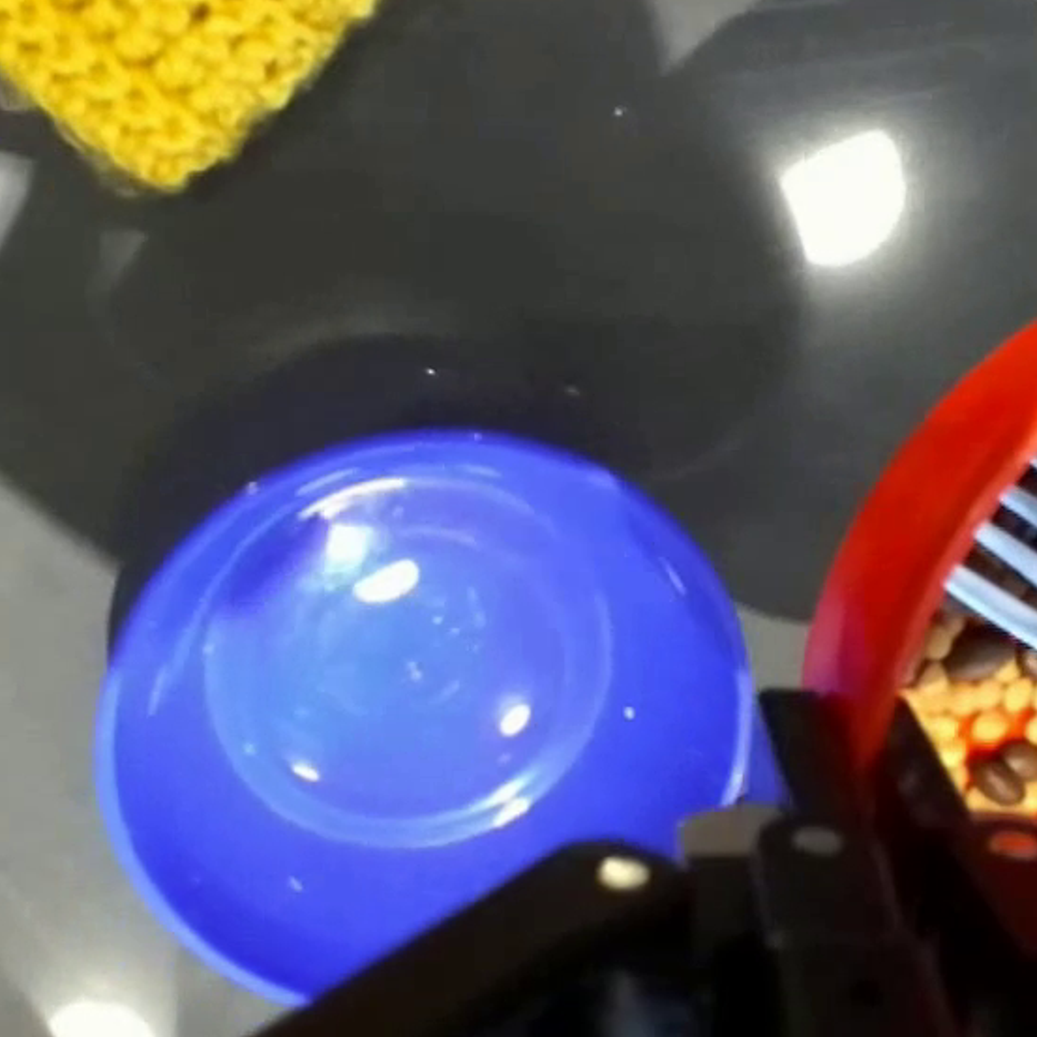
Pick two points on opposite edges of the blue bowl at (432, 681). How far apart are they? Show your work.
Real size ≈ 13.6 cm
Opposite edges: (104, 813), (706, 562)
Size in the image = sqrt((706 - 104)^2 + (813 - 562)^2) = 652 px
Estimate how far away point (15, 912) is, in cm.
33.4
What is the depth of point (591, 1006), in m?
0.110
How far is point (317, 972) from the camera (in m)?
0.316
